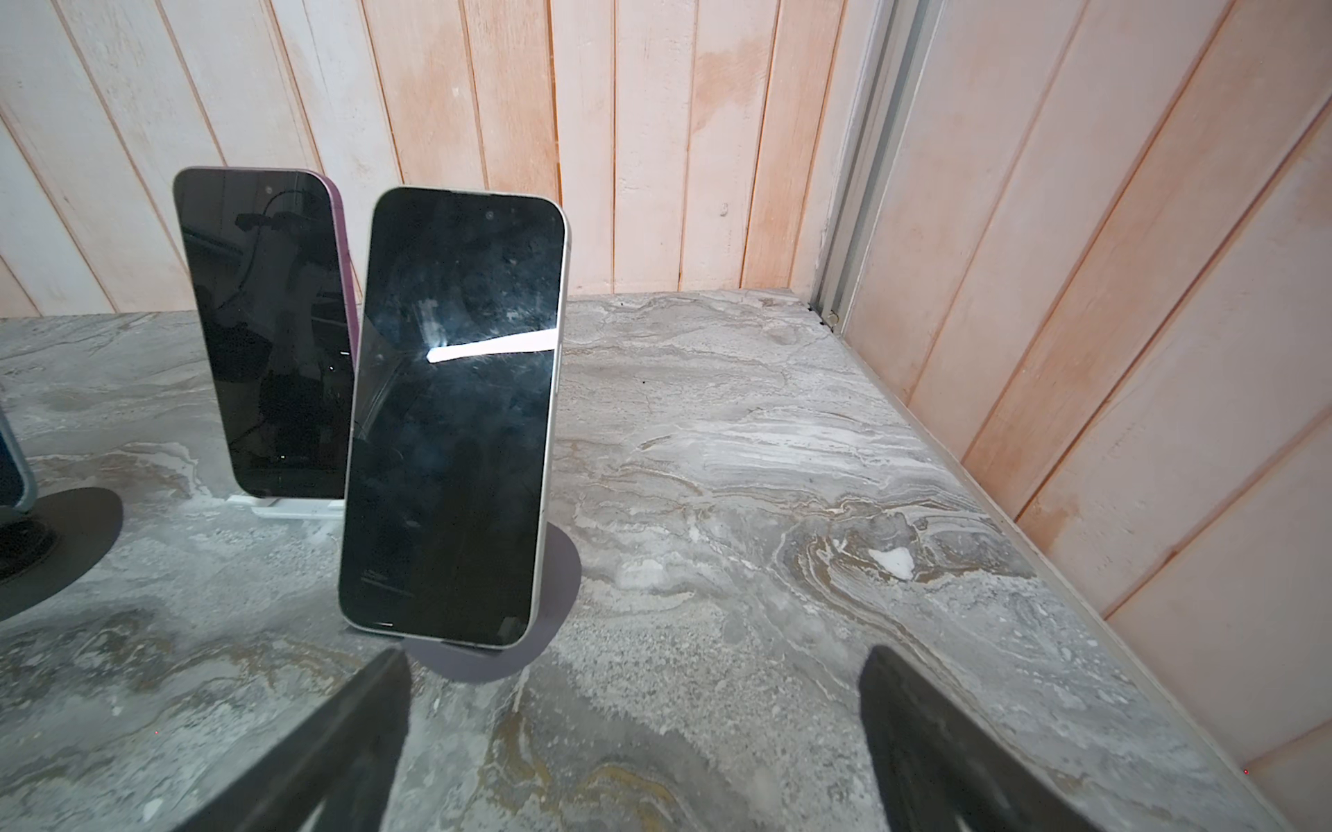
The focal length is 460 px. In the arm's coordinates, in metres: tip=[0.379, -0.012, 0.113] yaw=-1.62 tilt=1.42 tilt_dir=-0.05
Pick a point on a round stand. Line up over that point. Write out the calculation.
Round stand: pixel (460, 663)
Going straight down, the gripper lands: below the image
Offset right in the image ≈ -0.072 m
Offset up in the image ≈ 0.056 m
Image right, in the arm's axes = (cos(yaw), sin(yaw)) = (cos(-1.62), sin(-1.62)) = (-0.049, -0.999)
Image up, in the arm's axes = (-sin(yaw), cos(yaw)) = (0.999, -0.049)
Move = offset right × image right + offset up × image up = -0.072 × (-0.049, -0.999) + 0.056 × (0.999, -0.049) = (0.059, 0.069) m
Goal = tip + move = (0.379, -0.012) + (0.059, 0.069) = (0.438, 0.057) m
Distance to move = √(0.059² + 0.069²) = 0.091 m
Lined up before the move (within 0.02 m)? 0.091 ≥ 0.02, so no
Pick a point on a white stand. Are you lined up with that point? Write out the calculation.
White stand: pixel (270, 507)
Going straight down, the gripper lands: below the image
Offset right in the image ≈ -0.193 m
Offset up in the image ≈ 0.130 m
Image right, in the arm's axes = (cos(yaw), sin(yaw)) = (cos(-1.62), sin(-1.62)) = (-0.049, -0.999)
Image up, in the arm's axes = (-sin(yaw), cos(yaw)) = (0.999, -0.049)
Move = offset right × image right + offset up × image up = -0.193 × (-0.049, -0.999) + 0.130 × (0.999, -0.049) = (0.139, 0.186) m
Goal = tip + move = (0.379, -0.012) + (0.139, 0.186) = (0.518, 0.174) m
Distance to move = √(0.139² + 0.186²) = 0.232 m
Lined up (within 0.02 m)? 0.232 ≥ 0.02, so no
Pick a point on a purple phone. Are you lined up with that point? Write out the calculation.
Purple phone: pixel (261, 220)
Going straight down, the gripper lands: below the image
Offset right in the image ≈ -0.162 m
Offset up in the image ≈ 0.168 m
Image right, in the arm's axes = (cos(yaw), sin(yaw)) = (cos(-1.62), sin(-1.62)) = (-0.049, -0.999)
Image up, in the arm's axes = (-sin(yaw), cos(yaw)) = (0.999, -0.049)
Move = offset right × image right + offset up × image up = -0.162 × (-0.049, -0.999) + 0.168 × (0.999, -0.049) = (0.176, 0.154) m
Goal = tip + move = (0.379, -0.012) + (0.176, 0.154) = (0.555, 0.142) m
Distance to move = √(0.176² + 0.154²) = 0.234 m
Lined up (within 0.02 m)? 0.234 ≥ 0.02, so no
